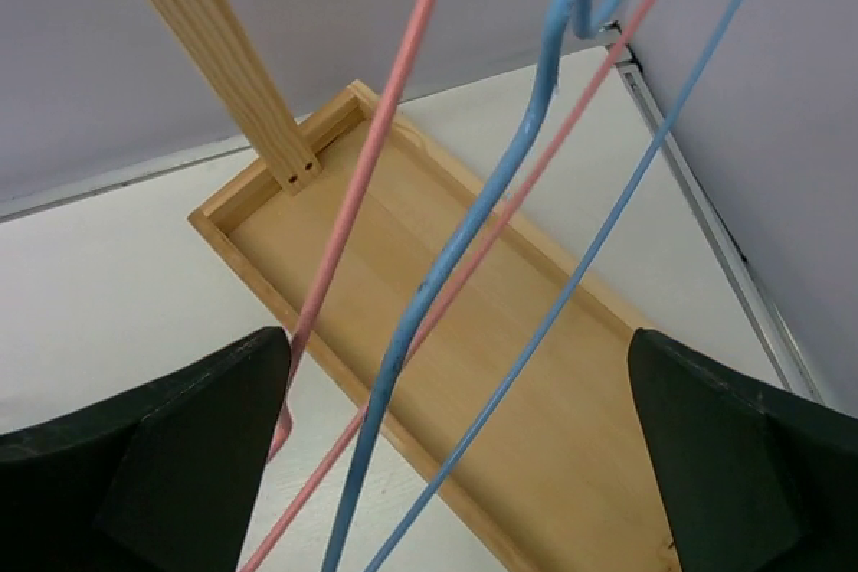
can u tell if the wooden tray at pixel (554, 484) is left or right of gripper
=> Right.
How far does the hand have to reach forward to get level with the wooden tray?
=> 9 centimeters.
